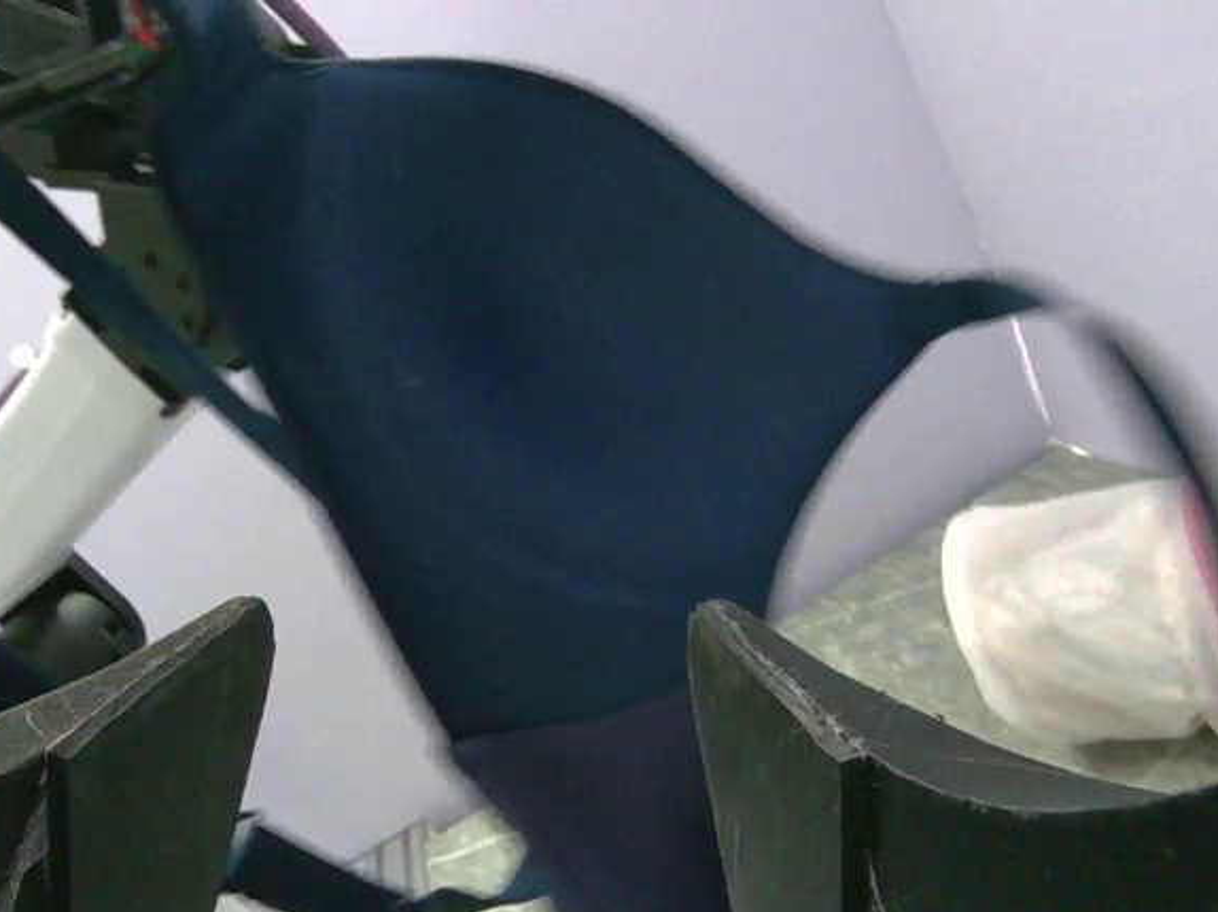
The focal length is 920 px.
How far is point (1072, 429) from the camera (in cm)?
85.3
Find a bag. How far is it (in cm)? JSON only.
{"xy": [1095, 616], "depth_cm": 50.3}
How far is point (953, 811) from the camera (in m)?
0.061
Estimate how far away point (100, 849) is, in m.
0.088
